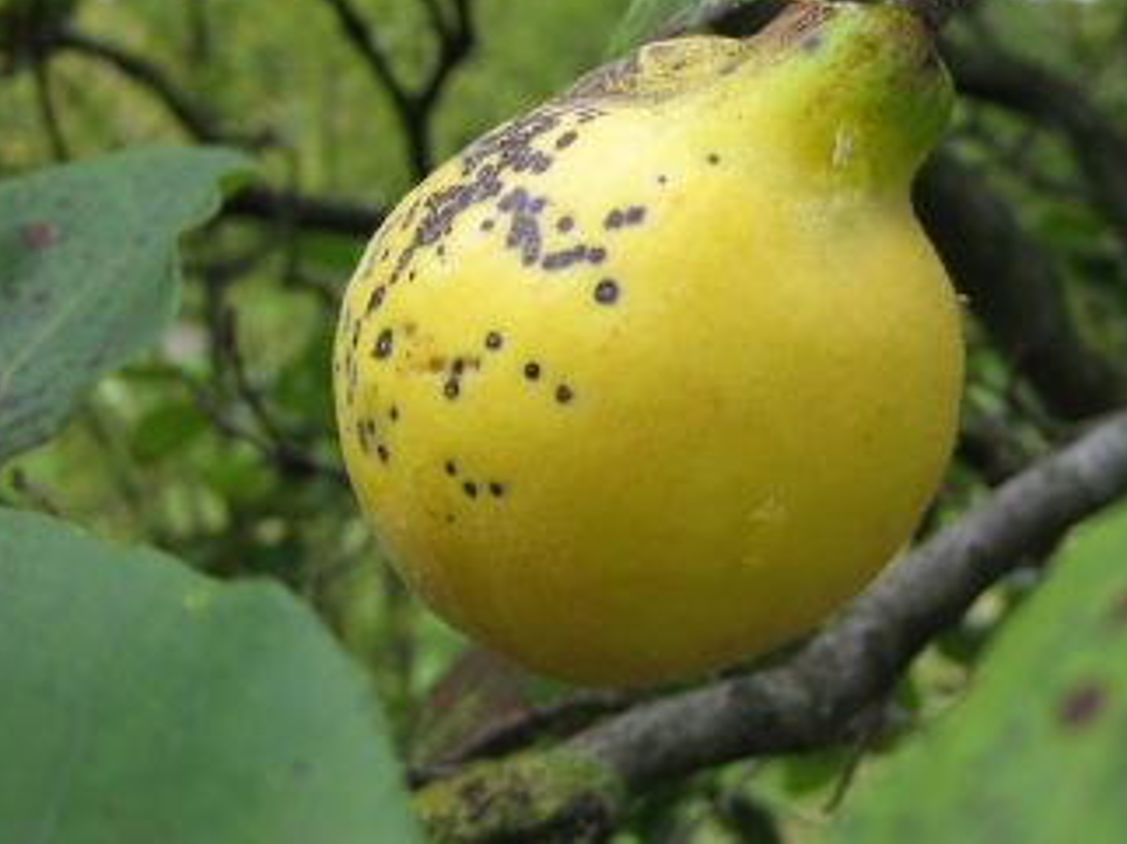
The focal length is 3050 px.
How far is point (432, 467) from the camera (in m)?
0.342
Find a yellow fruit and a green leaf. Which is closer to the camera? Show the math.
Yellow fruit: at (666, 351), depth ≈ 33.0 cm
Green leaf: at (1, 292), depth ≈ 45.6 cm
Compare the depths: 33.0 < 45.6
Closer: yellow fruit
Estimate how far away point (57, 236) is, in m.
0.459
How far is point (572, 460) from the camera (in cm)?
33.2
